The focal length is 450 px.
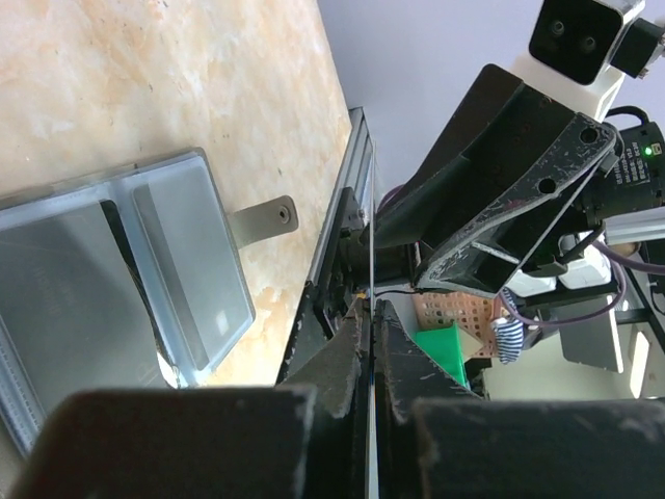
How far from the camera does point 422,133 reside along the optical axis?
27.67 inches

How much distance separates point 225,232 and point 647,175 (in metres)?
0.258

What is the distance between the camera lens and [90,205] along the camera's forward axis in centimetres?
16.2

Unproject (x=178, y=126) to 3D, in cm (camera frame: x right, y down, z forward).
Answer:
(-7.8, -6.3, 23.7)

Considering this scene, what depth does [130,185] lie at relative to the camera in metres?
0.181

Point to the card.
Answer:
(372, 250)

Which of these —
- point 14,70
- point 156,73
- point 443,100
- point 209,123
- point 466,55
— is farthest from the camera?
point 443,100

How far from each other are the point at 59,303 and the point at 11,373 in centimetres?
2.4

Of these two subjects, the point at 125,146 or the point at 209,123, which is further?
the point at 209,123

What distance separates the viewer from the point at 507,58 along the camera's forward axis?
0.598 meters

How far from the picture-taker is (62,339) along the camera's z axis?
0.474 feet

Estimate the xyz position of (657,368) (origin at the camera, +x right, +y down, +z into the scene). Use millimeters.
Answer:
(3146, 1155, 4040)

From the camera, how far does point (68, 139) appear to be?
171 millimetres

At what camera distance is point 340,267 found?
0.434m

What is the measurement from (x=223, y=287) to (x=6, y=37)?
5.10 inches

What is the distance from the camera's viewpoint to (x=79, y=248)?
15.5cm

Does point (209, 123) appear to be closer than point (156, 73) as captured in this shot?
No

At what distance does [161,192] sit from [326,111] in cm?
34.6
